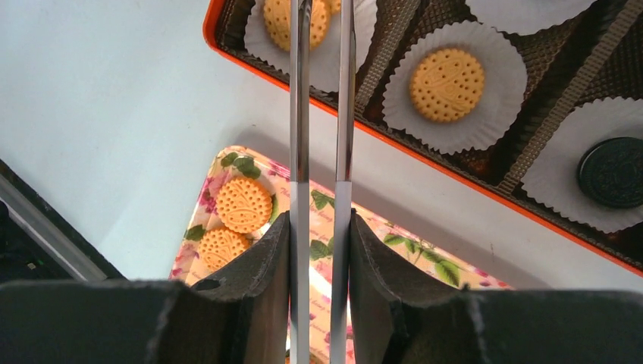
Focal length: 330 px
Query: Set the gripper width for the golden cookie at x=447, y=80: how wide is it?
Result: Probably around 47 mm.
